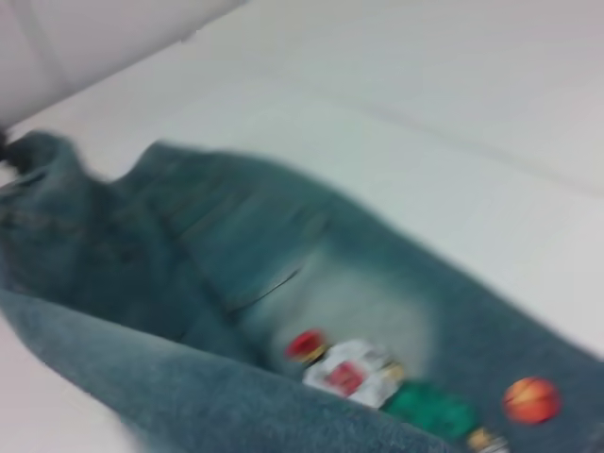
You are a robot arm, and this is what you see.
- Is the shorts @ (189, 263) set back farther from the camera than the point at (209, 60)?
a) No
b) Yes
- a
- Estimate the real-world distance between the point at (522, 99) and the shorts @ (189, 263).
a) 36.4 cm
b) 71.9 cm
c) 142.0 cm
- a
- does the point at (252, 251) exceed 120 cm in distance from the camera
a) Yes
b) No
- b
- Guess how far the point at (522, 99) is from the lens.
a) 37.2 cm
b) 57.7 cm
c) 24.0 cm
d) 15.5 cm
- b
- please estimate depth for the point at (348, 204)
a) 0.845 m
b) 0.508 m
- b
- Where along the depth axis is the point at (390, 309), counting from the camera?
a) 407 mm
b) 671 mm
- a
